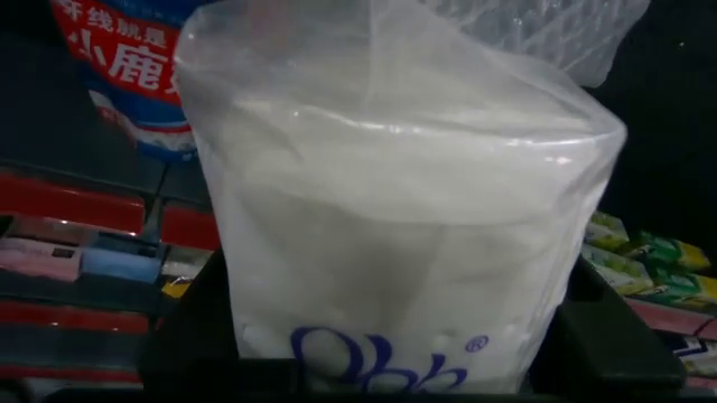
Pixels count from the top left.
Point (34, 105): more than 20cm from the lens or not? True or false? true
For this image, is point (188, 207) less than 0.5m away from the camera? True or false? true
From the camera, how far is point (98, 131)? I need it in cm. 33.4
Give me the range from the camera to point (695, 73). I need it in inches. 23.5
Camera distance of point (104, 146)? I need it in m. 0.330
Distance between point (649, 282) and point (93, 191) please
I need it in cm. 69.4
